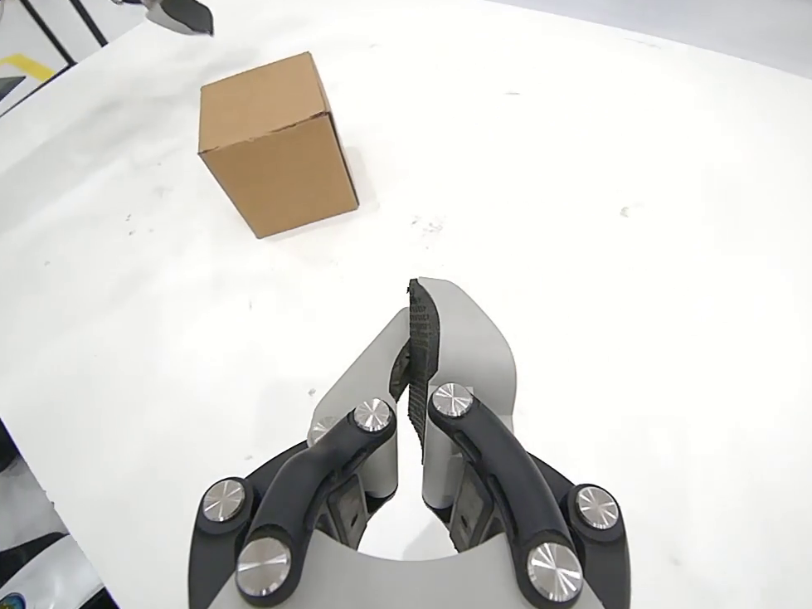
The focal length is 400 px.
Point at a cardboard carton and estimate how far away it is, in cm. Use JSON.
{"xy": [269, 145], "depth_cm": 24.4}
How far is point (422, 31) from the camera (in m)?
0.425
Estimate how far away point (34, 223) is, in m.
0.357
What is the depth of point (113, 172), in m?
0.377
